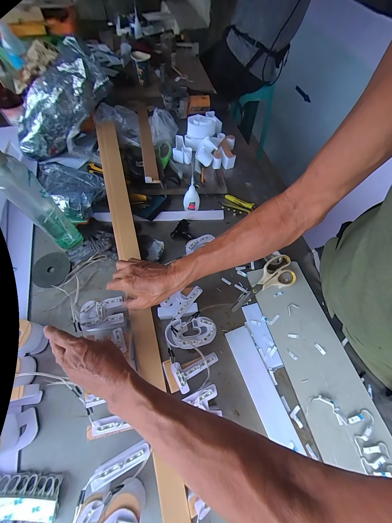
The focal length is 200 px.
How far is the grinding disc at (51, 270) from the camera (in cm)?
49.2
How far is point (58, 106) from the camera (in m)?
0.55
